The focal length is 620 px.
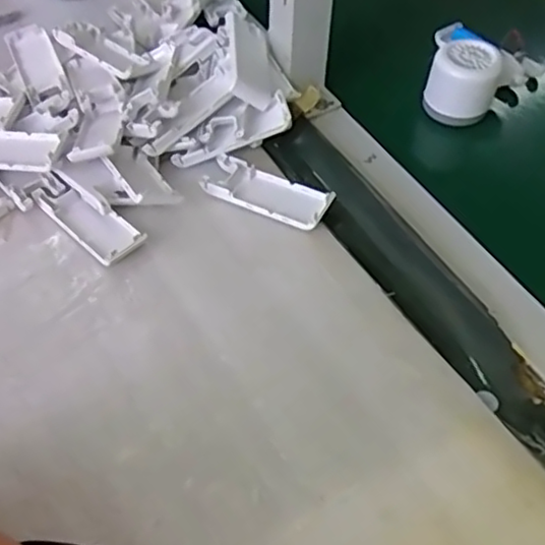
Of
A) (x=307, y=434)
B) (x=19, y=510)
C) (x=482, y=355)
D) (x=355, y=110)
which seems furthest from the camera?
(x=355, y=110)

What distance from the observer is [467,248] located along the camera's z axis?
49.1cm

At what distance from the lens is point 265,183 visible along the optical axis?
51.8cm

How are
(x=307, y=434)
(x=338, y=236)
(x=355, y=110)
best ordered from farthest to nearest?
1. (x=355, y=110)
2. (x=338, y=236)
3. (x=307, y=434)

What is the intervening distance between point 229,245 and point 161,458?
0.178m

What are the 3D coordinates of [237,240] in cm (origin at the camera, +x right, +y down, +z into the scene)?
(-2.8, -2.5, 48.7)

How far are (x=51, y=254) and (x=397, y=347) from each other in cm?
26.4

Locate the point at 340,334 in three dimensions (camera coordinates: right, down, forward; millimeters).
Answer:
(46, 43, 434)

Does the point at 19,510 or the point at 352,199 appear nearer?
the point at 19,510

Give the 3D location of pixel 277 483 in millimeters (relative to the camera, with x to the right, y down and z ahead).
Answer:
(3, 126, 368)

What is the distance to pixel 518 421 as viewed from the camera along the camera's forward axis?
405mm

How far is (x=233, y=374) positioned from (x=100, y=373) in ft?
0.295

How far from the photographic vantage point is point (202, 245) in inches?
19.12

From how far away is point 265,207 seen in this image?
0.502 metres

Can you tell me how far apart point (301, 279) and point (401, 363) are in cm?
9.6

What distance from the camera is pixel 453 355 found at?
1.412 ft

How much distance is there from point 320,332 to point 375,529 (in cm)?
13.7

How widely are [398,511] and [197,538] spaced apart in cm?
11.6

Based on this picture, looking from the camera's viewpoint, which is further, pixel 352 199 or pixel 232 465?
pixel 352 199

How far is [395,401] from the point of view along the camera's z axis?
0.403 meters

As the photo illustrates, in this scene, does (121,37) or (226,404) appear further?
(121,37)

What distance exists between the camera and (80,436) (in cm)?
37.9

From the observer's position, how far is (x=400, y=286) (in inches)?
18.41
